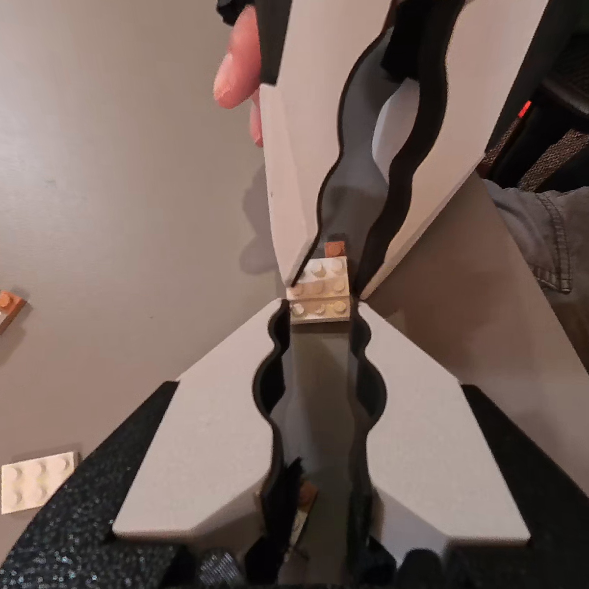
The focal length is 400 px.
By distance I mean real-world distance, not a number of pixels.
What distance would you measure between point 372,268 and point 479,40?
70 millimetres

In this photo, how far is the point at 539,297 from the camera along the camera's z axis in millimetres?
159

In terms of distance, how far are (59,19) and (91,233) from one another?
0.121 meters

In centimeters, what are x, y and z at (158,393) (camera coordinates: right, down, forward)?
(-3.1, 2.4, 9.1)

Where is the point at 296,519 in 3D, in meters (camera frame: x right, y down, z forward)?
(0.001, 0.080, 0.129)

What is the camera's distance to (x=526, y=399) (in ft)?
0.470

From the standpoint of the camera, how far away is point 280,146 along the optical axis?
0.122 meters

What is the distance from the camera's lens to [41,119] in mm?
198

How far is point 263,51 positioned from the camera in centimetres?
11.2

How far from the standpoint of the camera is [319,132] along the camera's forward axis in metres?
0.120

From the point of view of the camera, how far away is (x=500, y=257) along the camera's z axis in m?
0.167

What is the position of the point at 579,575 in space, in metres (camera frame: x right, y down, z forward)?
(0.042, 0.041, 0.051)

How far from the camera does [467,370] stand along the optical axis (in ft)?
0.488

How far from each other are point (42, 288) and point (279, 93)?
121 millimetres

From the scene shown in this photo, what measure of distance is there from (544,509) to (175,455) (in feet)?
0.219

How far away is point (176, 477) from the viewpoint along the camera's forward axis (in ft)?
0.228

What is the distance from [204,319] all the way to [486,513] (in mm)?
123
